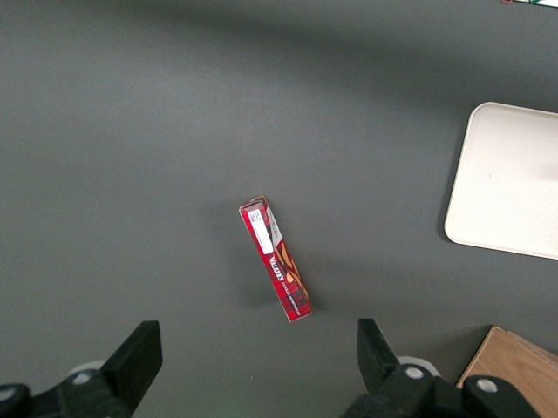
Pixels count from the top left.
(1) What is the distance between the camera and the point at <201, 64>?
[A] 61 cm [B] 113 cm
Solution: A
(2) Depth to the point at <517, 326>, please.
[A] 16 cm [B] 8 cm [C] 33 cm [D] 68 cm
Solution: D
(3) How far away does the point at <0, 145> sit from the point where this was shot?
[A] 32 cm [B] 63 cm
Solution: B
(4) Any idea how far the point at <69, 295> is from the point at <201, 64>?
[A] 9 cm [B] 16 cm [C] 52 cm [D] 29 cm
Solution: C
